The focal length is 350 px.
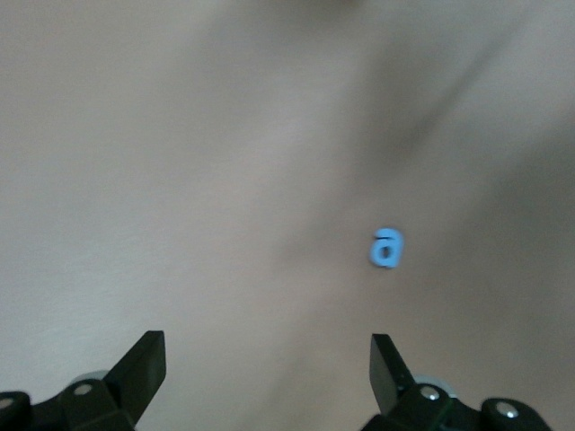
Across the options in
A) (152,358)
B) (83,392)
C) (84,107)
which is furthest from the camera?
(84,107)

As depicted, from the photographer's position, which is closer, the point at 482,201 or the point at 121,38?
the point at 121,38

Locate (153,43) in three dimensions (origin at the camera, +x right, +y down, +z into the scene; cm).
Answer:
(-11.8, -15.2, 29.8)

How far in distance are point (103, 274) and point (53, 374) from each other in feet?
0.321

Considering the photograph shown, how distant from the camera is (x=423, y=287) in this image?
318 millimetres

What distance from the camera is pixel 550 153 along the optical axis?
322 millimetres

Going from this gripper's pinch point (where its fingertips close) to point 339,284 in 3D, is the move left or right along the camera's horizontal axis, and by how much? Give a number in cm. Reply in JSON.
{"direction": "right", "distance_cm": 5.4}

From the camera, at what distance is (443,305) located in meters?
0.320

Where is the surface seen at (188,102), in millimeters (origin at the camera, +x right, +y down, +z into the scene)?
(-89, -101, 301)

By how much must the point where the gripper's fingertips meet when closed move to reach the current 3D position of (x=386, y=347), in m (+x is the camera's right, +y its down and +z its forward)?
(0.048, -0.013, -0.029)

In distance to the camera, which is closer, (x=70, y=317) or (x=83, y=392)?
(x=83, y=392)

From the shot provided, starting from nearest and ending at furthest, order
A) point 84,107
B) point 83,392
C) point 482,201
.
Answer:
1. point 83,392
2. point 84,107
3. point 482,201

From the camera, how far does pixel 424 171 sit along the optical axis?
1.035 feet

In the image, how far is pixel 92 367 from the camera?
0.302 meters

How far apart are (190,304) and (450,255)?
0.239 meters

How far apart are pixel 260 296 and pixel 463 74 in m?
0.273

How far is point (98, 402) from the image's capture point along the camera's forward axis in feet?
0.320

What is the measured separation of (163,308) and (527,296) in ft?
1.100

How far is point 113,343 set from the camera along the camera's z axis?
30.2cm

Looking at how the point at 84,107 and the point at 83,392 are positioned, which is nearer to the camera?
the point at 83,392

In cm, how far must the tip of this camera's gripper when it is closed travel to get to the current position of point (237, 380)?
17.1

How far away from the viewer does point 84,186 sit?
29.8 centimetres

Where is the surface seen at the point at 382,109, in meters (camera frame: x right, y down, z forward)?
(0.083, -0.098, 0.312)

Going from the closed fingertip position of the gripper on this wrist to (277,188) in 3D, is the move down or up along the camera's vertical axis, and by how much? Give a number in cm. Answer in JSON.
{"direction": "up", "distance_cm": 9.0}

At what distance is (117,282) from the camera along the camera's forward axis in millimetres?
301

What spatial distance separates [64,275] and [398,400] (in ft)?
0.975

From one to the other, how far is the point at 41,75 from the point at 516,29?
423 millimetres
